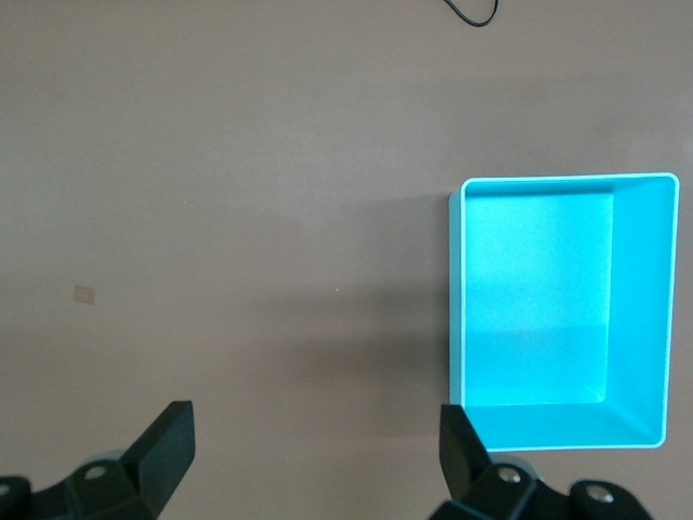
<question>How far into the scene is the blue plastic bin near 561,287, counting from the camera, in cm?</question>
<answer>57.1 centimetres</answer>
